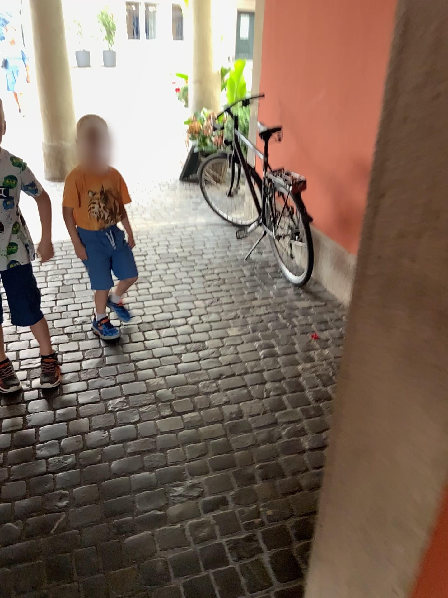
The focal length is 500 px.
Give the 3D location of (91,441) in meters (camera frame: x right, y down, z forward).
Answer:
(-0.54, 0.61, 2.02)

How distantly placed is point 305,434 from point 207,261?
6.13 ft

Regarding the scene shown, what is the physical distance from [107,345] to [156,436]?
0.75 m

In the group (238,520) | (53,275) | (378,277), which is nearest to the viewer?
(378,277)

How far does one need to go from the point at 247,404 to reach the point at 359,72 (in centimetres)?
192

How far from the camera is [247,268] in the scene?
142 inches

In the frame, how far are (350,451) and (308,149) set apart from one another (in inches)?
119

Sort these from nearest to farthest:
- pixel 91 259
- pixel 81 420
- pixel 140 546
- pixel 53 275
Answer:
pixel 140 546 < pixel 81 420 < pixel 91 259 < pixel 53 275

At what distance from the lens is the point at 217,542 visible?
1.64 m

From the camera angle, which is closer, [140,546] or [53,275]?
[140,546]

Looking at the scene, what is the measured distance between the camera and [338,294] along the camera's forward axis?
3.18 meters

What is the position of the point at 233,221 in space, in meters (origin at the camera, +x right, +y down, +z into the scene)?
(0.09, -0.62, 4.37)

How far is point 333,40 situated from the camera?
116 inches

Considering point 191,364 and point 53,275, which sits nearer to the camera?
point 191,364

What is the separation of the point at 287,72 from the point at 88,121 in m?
1.90

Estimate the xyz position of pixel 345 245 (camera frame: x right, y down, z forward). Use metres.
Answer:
(0.80, -0.31, 3.24)

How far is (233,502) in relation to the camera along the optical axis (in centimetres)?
179

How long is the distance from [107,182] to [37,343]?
0.85 meters

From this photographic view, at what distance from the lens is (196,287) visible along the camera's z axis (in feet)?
11.0

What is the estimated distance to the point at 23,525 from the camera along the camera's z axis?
1668mm

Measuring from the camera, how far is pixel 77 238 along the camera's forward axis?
2.50 meters

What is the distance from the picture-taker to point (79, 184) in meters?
2.36

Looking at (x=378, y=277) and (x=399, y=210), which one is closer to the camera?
(x=399, y=210)
